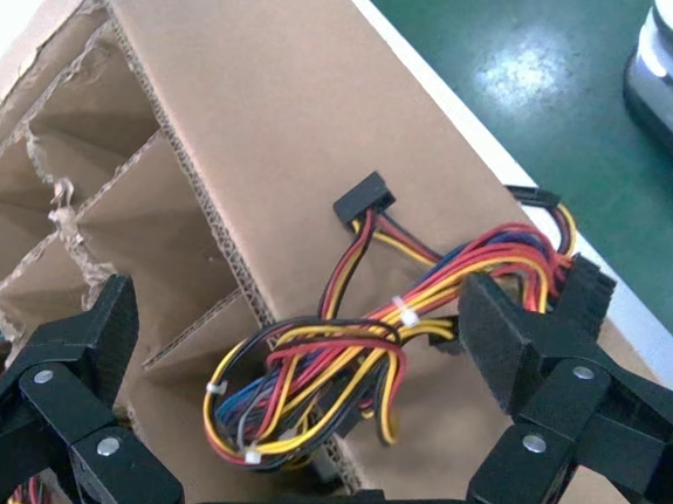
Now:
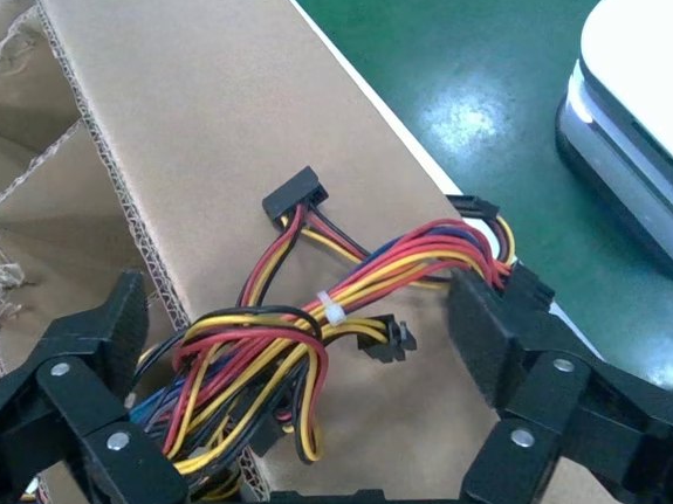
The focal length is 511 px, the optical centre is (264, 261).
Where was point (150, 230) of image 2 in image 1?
[233, 236]
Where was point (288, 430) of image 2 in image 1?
[367, 416]
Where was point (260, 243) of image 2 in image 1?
[334, 246]
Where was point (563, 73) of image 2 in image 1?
[634, 22]
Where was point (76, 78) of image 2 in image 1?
[156, 93]
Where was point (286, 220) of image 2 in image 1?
[357, 224]
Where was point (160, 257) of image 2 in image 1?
[244, 260]
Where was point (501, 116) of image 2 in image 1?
[563, 72]
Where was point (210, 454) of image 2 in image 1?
[302, 437]
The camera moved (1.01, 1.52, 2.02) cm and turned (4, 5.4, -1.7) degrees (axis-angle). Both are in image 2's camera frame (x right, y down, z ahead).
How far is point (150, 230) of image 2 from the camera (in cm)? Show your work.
In image 1: (233, 236)
Lens distortion: small
With the camera's turn undone = (233, 236) rotated by (-4, -5.4, 1.7) degrees = (185, 270)
Shift in y = 270 - 230 = 40 px
Pixels from centre = 270 - 261 = 9 px
Depth = (focal length * move down - pixels from centre * move ahead) / shift = (511 * 1.52 - 9 * 2.02) / 40 = (776.72 - 18.18) / 40 = 758.54 / 40 = 19.0 cm
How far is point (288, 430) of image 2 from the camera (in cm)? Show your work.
In image 1: (367, 416)
Lens distortion: small
With the camera's turn undone = (367, 416) rotated by (-4, -5.4, 1.7) degrees = (314, 456)
Shift in x = 314 - 288 = 26 px
Pixels from centre = 314 - 264 = 50 px
Depth = (focal length * move right - pixels from centre * move ahead) / shift = (511 * 1.01 - 50 * 2.02) / 26 = (516.11 - 101) / 26 = 415.11 / 26 = 16.0 cm
